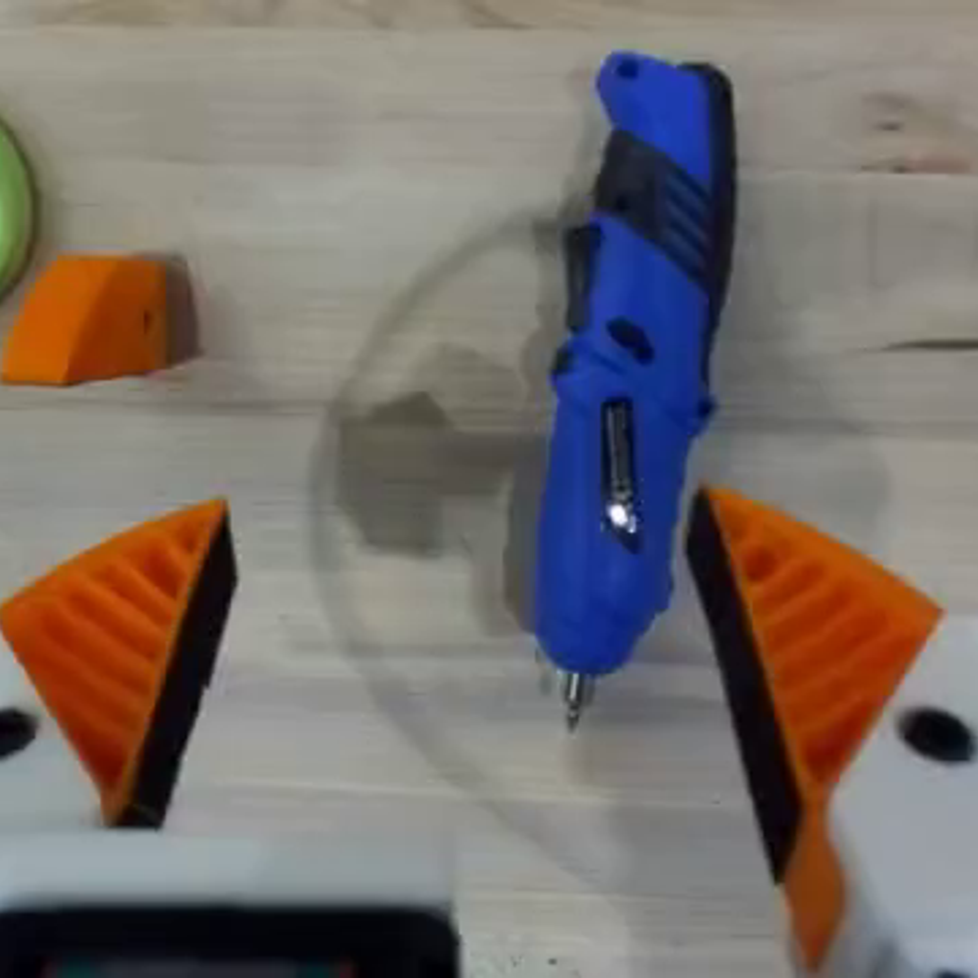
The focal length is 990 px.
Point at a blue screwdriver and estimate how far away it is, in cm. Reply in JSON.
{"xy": [653, 243], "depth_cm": 31.5}
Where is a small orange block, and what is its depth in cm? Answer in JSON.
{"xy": [91, 324], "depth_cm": 29.4}
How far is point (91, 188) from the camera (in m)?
0.359
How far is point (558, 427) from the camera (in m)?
0.330
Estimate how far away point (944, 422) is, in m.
0.355
